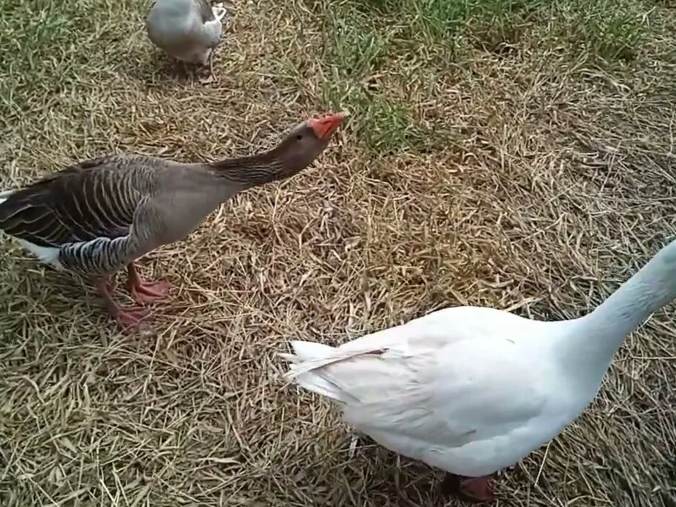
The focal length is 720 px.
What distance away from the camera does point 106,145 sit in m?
3.04

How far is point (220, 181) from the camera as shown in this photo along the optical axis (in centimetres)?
229

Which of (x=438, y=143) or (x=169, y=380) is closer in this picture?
(x=169, y=380)

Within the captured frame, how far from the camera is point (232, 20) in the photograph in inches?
146

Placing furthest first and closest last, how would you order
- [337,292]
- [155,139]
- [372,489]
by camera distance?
1. [155,139]
2. [337,292]
3. [372,489]

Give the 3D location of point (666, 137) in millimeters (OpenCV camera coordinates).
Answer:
(1472, -522, 3199)

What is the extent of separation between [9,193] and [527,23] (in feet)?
8.52

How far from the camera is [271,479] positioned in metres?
2.13

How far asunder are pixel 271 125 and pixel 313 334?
3.72 feet

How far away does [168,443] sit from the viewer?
2.21 m

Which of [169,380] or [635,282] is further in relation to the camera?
[169,380]

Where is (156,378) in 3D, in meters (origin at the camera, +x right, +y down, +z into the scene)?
(-0.60, 0.41, 2.37)

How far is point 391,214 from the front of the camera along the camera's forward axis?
2.86m

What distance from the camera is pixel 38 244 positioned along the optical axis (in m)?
2.39

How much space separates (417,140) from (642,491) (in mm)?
1673

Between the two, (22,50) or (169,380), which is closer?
(169,380)

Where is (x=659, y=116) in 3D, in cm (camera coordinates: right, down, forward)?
(148, -63, 328)

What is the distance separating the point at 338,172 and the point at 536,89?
1.09 m

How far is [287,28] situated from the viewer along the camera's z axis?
3.61m

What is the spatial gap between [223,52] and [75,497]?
2.25 metres

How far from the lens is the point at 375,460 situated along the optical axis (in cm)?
217

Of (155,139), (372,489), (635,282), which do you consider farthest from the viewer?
(155,139)

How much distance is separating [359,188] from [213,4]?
148 centimetres
